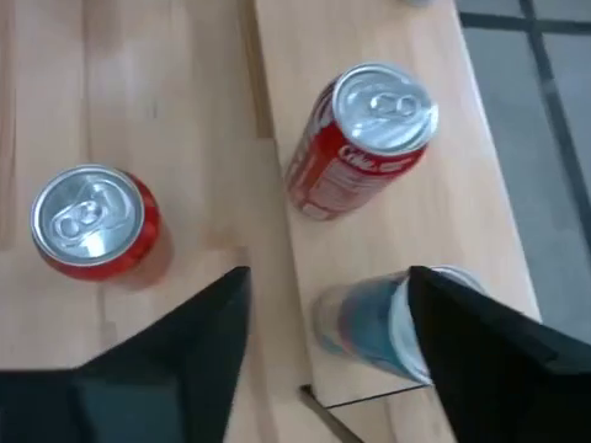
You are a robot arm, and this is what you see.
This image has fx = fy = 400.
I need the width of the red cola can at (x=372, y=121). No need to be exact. 2 inches.
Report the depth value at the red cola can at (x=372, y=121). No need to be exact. 8 inches.
